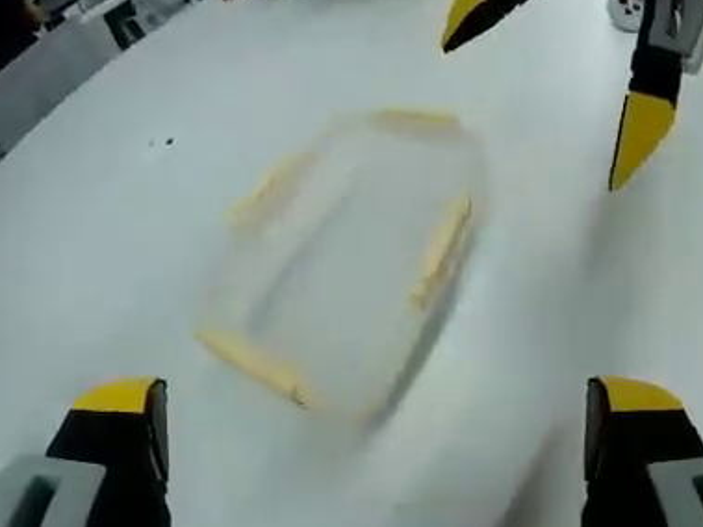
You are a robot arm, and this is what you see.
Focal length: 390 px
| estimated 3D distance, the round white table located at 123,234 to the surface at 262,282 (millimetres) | 184 |
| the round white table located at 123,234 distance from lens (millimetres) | 346 |
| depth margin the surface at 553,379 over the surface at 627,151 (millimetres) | 56 |
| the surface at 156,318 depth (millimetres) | 280 |
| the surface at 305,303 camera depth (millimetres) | 258 |
